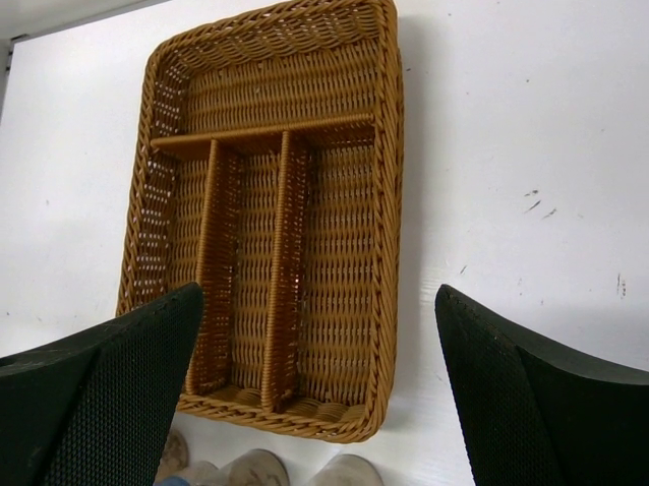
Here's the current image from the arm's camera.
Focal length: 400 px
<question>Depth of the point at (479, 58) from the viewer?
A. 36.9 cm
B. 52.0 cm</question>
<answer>A</answer>
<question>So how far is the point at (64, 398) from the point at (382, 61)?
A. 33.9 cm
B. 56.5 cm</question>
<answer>A</answer>
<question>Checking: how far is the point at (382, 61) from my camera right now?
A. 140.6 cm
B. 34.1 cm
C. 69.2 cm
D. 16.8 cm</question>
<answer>B</answer>
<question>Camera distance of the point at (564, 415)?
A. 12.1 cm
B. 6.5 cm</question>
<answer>B</answer>
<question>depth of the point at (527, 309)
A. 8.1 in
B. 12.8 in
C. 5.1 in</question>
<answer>B</answer>
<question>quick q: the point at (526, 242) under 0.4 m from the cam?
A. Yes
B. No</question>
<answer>A</answer>
